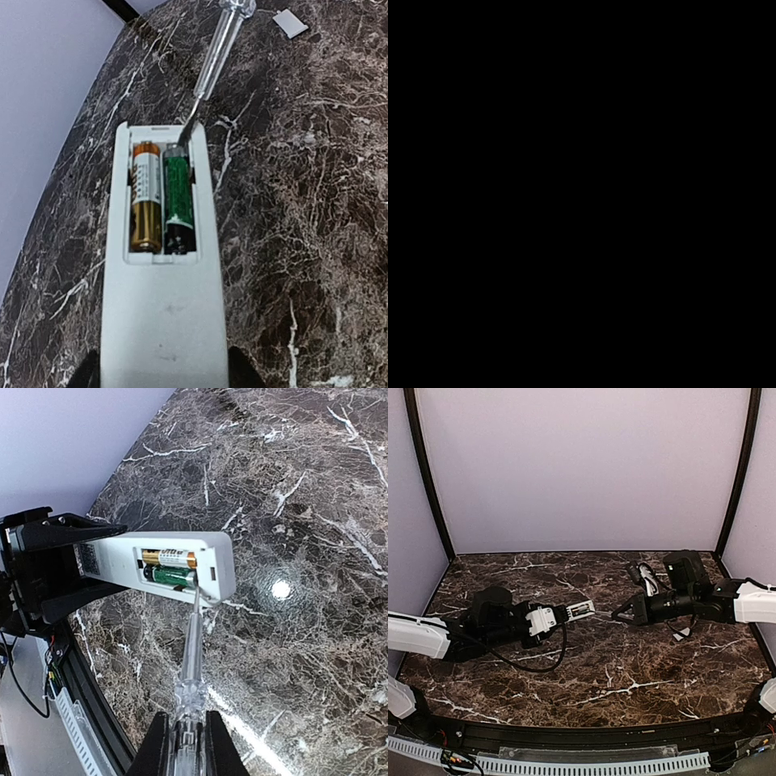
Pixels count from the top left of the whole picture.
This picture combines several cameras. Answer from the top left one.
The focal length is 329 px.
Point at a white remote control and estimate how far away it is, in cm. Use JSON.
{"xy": [164, 341], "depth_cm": 8.2}
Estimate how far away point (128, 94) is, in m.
0.520
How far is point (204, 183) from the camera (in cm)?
11.1
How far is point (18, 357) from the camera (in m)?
0.393
